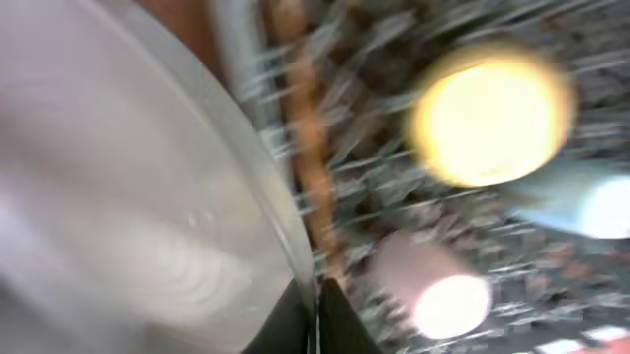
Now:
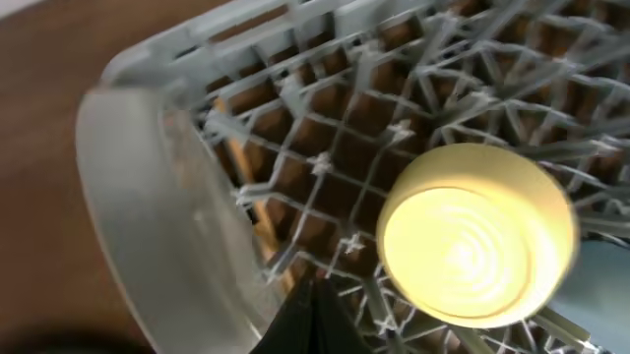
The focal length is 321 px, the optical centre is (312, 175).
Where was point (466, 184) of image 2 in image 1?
[515, 63]
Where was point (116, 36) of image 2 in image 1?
out of view
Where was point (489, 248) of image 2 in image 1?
[516, 117]
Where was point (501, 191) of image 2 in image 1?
[540, 72]
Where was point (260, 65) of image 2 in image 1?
out of view
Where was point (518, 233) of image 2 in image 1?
[543, 107]
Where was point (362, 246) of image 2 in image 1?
[382, 125]
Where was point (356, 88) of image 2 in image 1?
out of view
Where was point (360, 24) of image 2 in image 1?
out of view
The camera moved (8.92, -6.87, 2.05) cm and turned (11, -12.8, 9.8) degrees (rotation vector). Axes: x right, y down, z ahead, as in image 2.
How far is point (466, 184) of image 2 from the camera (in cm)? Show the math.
In image 1: (515, 63)
Lens distortion: small
Without the rotation = (515, 63) rotated by (-11, 12.8, -9.8) degrees = (594, 73)
Disparity in x = 594 - 466 = 128 px
Pixels from centre = 594 - 312 = 282 px
Depth = (focal length * move right - pixels from centre * move ahead) / disparity = (321 * 8.92 - 282 * 2.05) / 128 = (2863.32 - 578.1) / 128 = 2285.22 / 128 = 17.9 cm
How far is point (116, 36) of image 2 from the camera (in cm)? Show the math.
In image 1: out of view, so can't triangulate
Depth ~ 31.4 cm
